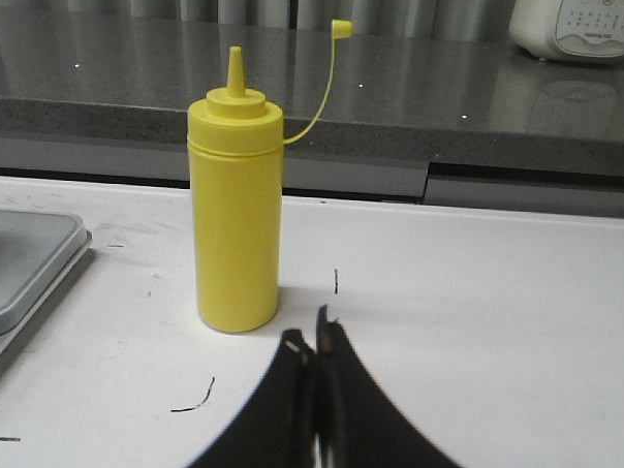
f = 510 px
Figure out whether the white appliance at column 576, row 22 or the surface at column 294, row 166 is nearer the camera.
Measured from the camera, the closer of the surface at column 294, row 166 and the white appliance at column 576, row 22 is the surface at column 294, row 166.

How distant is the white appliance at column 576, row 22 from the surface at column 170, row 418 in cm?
The 3D distance between the surface at column 170, row 418 and the white appliance at column 576, row 22 comes to 87.6 centimeters.

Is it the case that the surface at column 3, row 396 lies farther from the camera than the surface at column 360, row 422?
Yes.

